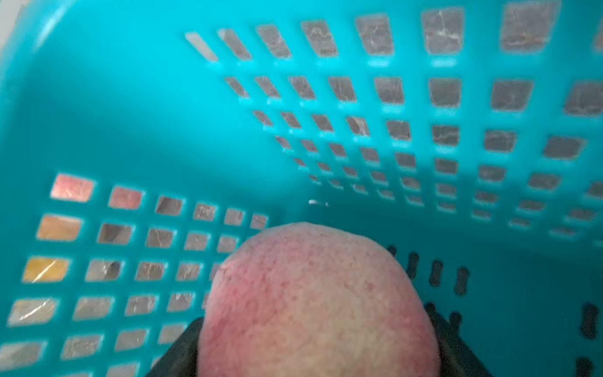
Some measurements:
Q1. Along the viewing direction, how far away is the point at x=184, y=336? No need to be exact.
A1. Roughly 9 centimeters

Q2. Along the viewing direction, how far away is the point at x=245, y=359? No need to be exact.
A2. Roughly 7 centimeters

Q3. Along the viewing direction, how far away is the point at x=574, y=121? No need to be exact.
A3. Roughly 6 centimeters

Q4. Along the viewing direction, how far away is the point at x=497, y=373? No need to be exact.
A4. Roughly 15 centimeters

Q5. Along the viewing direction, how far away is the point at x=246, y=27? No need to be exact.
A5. Roughly 8 centimeters

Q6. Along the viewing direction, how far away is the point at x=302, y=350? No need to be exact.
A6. Roughly 7 centimeters

